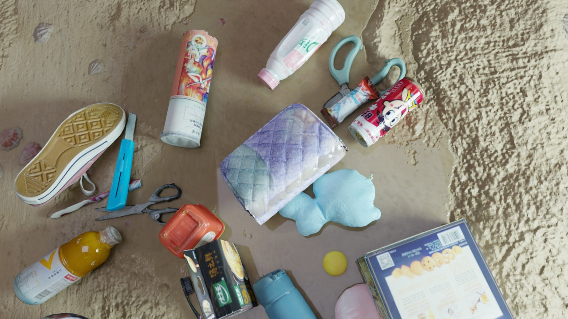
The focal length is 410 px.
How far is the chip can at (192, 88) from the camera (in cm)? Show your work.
Opposite edges: (200, 30), (179, 147)
True span across the view ≈ 22.5 cm
Span in the image = sqrt((200 - 179)^2 + (147 - 30)^2) = 119 px
Depth = focal length * true span / span in the image = 410 * 22.5 / 119 = 77.5 cm
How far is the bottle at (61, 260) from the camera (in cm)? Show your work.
Opposite edges: (17, 296), (119, 231)
True span across the view ≈ 21.3 cm
Span in the image = sqrt((119 - 17)^2 + (296 - 231)^2) = 121 px
Depth = focal length * true span / span in the image = 410 * 21.3 / 121 = 72.2 cm
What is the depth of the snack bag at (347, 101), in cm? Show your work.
Opposite edges: (325, 120), (374, 86)
True span across the view ≈ 10.5 cm
Span in the image = sqrt((374 - 325)^2 + (120 - 86)^2) = 60 px
Depth = focal length * true span / span in the image = 410 * 10.5 / 60 = 71.8 cm
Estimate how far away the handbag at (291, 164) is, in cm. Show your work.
Opposite edges: (237, 200), (328, 125)
True span across the view ≈ 20.0 cm
Span in the image = sqrt((328 - 237)^2 + (200 - 125)^2) = 118 px
Depth = focal length * true span / span in the image = 410 * 20.0 / 118 = 69.5 cm
